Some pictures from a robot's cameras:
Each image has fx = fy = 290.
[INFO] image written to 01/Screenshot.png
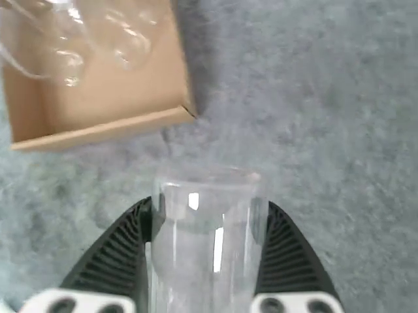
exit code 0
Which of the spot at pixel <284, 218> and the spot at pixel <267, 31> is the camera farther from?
the spot at pixel <267, 31>

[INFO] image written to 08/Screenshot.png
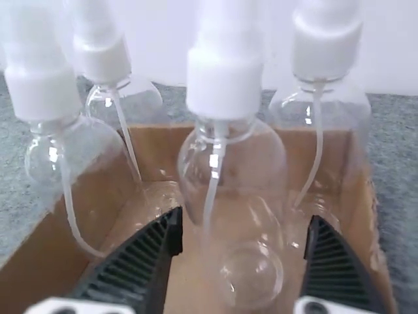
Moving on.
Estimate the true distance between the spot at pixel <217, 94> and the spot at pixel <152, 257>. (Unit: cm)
5.2 cm

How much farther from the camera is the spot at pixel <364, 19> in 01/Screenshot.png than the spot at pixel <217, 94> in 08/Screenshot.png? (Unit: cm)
18.0 cm

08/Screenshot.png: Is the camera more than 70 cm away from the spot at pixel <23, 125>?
no

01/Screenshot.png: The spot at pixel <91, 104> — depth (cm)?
29.7 cm

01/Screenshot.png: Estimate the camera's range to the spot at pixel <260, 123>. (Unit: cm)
27.4 cm

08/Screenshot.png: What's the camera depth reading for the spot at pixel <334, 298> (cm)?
8.0 cm

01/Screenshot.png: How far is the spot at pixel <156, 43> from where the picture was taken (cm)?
29.0 cm

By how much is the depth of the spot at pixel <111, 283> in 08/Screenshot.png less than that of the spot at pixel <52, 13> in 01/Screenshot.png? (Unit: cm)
22.1 cm

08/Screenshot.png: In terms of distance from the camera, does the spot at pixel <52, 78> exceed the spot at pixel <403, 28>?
no

